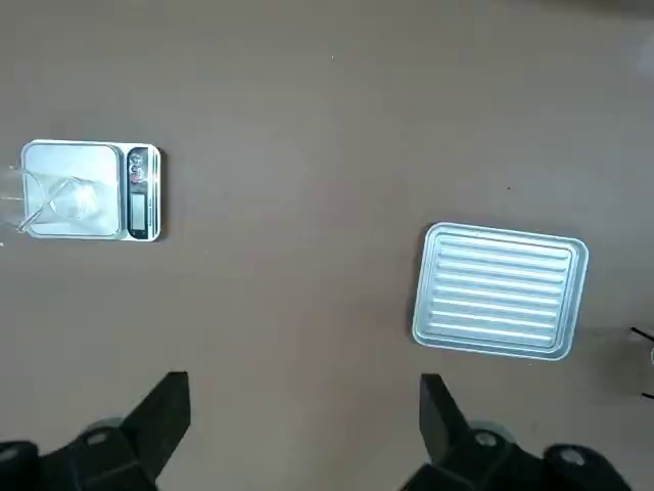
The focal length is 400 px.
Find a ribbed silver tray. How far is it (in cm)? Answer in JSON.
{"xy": [501, 291], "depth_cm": 63.1}
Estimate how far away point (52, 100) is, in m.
0.612
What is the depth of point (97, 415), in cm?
66.7
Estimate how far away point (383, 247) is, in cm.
62.9
